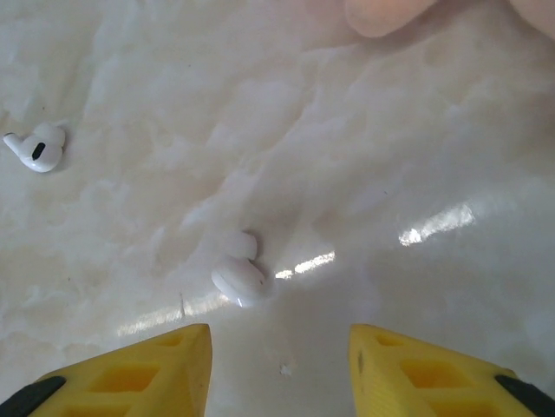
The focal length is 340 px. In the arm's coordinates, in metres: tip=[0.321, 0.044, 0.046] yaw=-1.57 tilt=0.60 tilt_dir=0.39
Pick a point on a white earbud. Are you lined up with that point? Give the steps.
White earbud: at (238, 276)
Spot straight below the gripper: (303, 315)
Offset right in the picture: about -0.024 m
Offset up in the picture: about 0.014 m
Picture right, in the arm's axes = (cos(yaw), sin(yaw)) = (cos(-1.57), sin(-1.57)) = (0.001, -1.000)
Picture up, in the arm's axes = (-sin(yaw), cos(yaw)) = (1.000, 0.001)
Move = offset right * picture right + offset up * picture up = -0.024 * (0.001, -1.000) + 0.014 * (1.000, 0.001) = (0.014, 0.024) m
New position = tip + move = (0.321, 0.044) + (0.014, 0.024) = (0.335, 0.068) m
Length of the move = sqrt(0.014^2 + 0.024^2) = 0.028 m
Lined up (within 0.02 m)? 0.028 >= 0.02, so no
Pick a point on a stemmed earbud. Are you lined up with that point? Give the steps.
Stemmed earbud: at (36, 149)
Spot straight below the gripper: (303, 315)
Offset right in the picture: about -0.112 m
Offset up in the picture: about 0.067 m
Picture right, in the arm's axes = (cos(yaw), sin(yaw)) = (cos(-1.57), sin(-1.57)) = (0.001, -1.000)
Picture up, in the arm's axes = (-sin(yaw), cos(yaw)) = (1.000, 0.001)
Move = offset right * picture right + offset up * picture up = -0.112 * (0.001, -1.000) + 0.067 * (1.000, 0.001) = (0.067, 0.112) m
New position = tip + move = (0.321, 0.044) + (0.067, 0.112) = (0.388, 0.156) m
Length of the move = sqrt(0.067^2 + 0.112^2) = 0.131 m
Lined up (within 0.02 m)? 0.131 >= 0.02, so no
